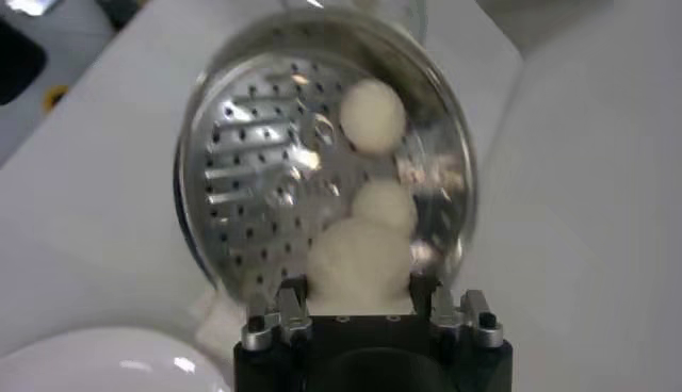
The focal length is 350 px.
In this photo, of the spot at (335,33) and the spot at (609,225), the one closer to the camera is the spot at (335,33).
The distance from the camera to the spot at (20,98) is 77.8 cm.
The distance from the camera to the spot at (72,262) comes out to 38.9 cm.
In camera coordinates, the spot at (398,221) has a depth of 35.4 cm.
